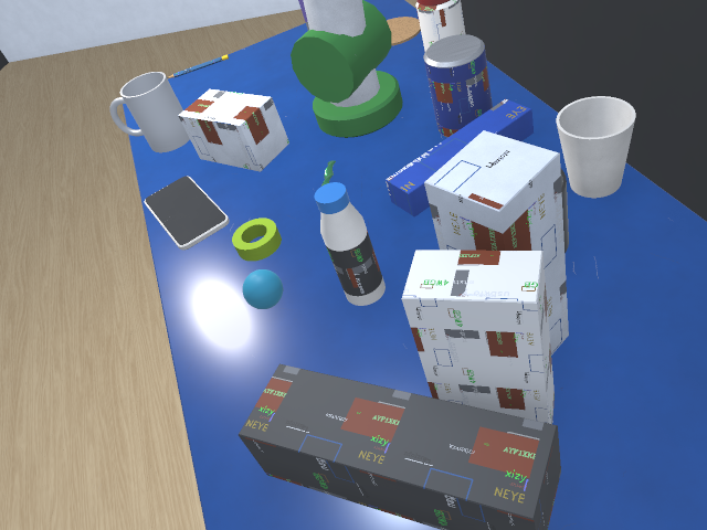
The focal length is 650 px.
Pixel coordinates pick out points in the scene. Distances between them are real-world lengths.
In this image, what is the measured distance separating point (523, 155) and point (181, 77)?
0.894 m

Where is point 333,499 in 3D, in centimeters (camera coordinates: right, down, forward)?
(-1.7, 19.0, 52.6)

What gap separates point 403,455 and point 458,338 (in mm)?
95

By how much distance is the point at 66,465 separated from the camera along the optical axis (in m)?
1.662

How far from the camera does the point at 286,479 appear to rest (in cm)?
54.5

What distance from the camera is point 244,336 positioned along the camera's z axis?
2.240ft

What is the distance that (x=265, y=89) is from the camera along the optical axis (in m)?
1.069

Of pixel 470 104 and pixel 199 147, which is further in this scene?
pixel 199 147

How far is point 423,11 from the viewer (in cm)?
92.4

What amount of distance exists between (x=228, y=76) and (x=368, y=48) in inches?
15.19

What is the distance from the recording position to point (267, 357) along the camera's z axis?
2.144 feet

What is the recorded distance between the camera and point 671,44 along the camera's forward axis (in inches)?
30.64

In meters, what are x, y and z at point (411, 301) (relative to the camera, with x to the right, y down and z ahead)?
(0.038, 0.024, 0.425)

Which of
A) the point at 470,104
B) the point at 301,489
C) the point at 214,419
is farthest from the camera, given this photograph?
the point at 470,104

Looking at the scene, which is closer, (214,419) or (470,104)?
(214,419)

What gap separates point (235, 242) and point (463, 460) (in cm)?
42.0

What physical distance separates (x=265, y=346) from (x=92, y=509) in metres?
1.140

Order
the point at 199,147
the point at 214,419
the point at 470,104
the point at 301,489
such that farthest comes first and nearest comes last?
the point at 199,147 > the point at 470,104 > the point at 214,419 > the point at 301,489

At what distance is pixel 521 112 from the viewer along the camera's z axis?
77.7 cm

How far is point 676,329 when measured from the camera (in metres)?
0.552

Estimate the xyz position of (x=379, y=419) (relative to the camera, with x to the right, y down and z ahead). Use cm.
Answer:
(2.0, 11.6, 48.8)

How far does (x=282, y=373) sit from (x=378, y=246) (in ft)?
0.760
